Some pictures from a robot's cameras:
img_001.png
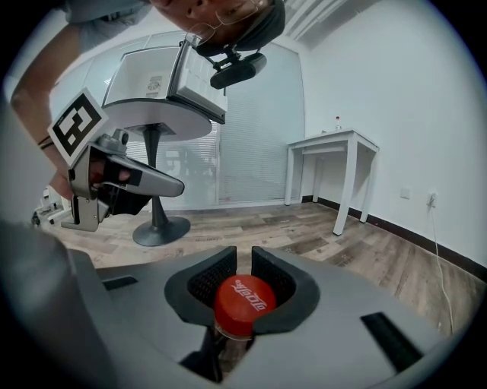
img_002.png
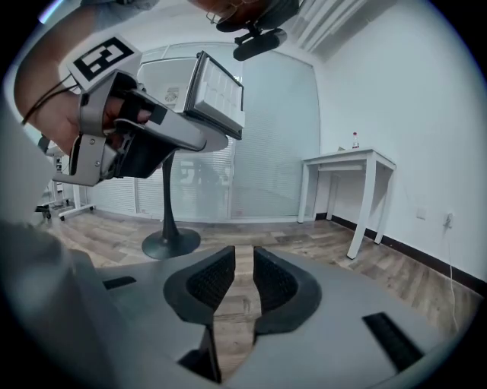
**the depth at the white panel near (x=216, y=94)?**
21.3 inches

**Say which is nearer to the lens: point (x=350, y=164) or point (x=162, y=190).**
Point (x=350, y=164)

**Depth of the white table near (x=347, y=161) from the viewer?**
27.6 inches

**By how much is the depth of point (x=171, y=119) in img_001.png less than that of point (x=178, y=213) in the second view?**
24.5 inches

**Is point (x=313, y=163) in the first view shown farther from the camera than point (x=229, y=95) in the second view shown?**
Yes

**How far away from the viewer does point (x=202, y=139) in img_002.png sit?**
5.4 inches

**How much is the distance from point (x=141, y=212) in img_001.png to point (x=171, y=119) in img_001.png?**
41.3 inches

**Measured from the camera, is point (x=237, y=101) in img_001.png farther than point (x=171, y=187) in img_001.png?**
Yes

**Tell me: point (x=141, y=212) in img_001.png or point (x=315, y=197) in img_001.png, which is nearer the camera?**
Point (x=141, y=212) in img_001.png

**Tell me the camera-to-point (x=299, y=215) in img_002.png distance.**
49.5 inches

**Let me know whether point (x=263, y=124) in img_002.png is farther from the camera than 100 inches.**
No

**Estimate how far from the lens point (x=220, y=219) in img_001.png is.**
36.9 inches

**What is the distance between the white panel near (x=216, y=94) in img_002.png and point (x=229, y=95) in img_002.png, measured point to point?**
5.2 inches

